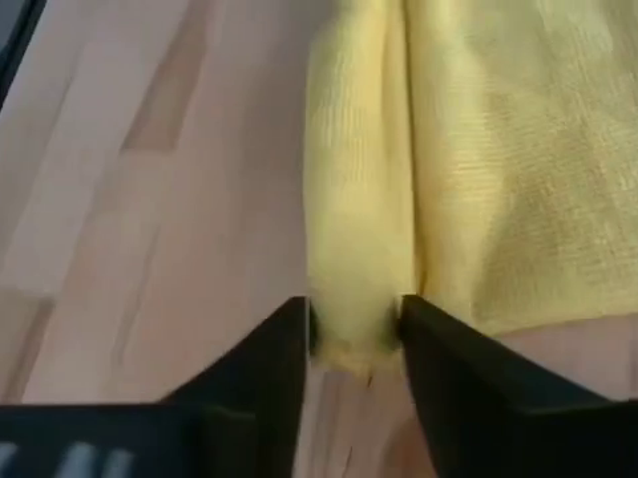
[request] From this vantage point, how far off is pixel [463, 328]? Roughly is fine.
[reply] 8 centimetres
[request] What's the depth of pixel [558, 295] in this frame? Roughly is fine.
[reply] 11 centimetres
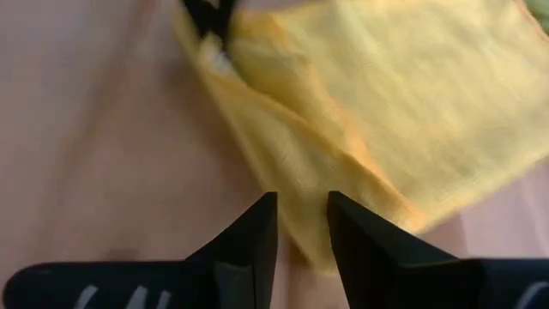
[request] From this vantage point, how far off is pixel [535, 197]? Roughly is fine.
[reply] 15 centimetres
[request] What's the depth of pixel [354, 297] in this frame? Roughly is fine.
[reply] 8 centimetres
